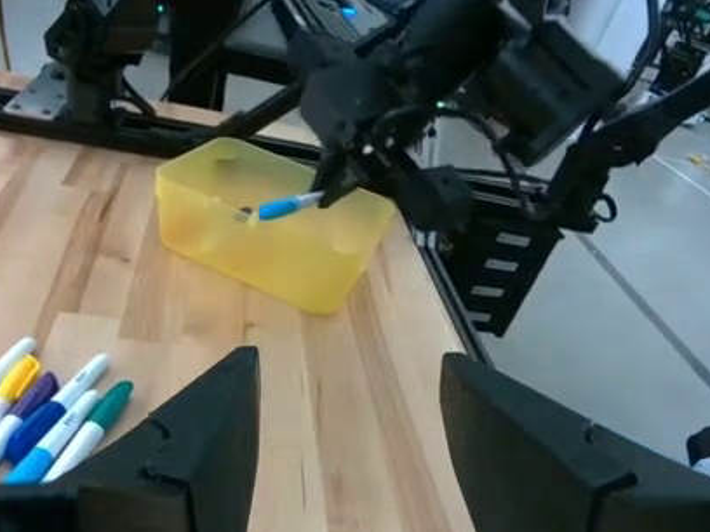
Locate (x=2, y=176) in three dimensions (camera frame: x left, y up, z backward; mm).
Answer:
(330, 84, -500)

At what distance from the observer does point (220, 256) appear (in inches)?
18.14

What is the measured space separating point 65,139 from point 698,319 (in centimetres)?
298.6

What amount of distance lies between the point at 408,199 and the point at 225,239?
0.151 meters

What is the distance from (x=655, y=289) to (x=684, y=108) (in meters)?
2.565

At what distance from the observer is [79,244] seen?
1.476ft

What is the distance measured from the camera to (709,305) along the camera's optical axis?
296.2cm

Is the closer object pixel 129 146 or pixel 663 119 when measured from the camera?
pixel 129 146

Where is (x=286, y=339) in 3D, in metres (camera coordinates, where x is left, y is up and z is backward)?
(0.053, -0.056, -0.426)

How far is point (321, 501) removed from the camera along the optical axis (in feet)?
1.042

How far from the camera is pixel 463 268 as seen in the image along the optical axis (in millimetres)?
774

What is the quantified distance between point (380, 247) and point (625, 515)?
532 millimetres

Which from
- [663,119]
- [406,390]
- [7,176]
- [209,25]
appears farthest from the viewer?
[209,25]

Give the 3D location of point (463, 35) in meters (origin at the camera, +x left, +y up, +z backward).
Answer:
(-0.069, 0.149, -0.373)

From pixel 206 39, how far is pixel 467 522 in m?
0.850

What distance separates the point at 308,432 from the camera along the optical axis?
358mm

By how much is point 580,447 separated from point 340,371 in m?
0.350

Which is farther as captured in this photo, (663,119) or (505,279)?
(505,279)

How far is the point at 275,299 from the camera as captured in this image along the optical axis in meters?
0.464

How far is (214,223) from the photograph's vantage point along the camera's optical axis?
1.462 feet

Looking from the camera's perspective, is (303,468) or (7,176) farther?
(7,176)

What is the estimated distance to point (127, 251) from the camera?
1.509 feet

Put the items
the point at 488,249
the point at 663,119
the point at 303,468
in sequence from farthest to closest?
1. the point at 488,249
2. the point at 663,119
3. the point at 303,468
